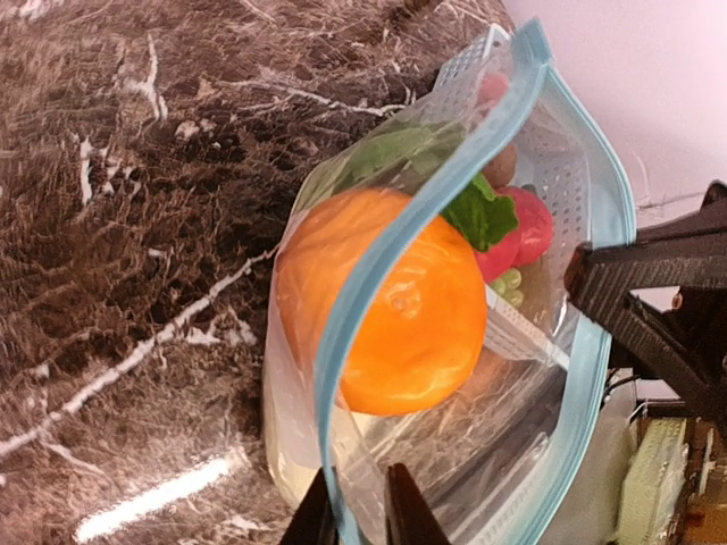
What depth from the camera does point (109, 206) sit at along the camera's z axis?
191 millimetres

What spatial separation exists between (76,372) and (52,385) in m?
0.02

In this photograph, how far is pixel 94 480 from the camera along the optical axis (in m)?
0.16

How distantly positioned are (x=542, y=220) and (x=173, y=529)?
364mm

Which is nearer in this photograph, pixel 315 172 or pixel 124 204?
pixel 124 204

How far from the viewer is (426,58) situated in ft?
1.24

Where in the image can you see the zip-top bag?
(511, 432)

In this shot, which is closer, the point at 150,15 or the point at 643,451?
the point at 150,15

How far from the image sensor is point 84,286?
17.8cm

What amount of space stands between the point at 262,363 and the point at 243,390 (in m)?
0.02

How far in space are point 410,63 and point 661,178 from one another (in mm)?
510

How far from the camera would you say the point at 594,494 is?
0.50 metres

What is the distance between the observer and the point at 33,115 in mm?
164

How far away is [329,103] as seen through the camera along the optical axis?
29.2 centimetres

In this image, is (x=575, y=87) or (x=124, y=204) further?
(x=575, y=87)

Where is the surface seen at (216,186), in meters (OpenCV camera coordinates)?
(-0.086, -0.055, 0.231)

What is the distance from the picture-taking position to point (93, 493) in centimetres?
15.9

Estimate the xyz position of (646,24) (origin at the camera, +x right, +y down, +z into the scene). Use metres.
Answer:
(0.500, -0.425, 0.435)

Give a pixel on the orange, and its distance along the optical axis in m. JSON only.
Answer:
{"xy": [433, 329], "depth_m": 0.121}
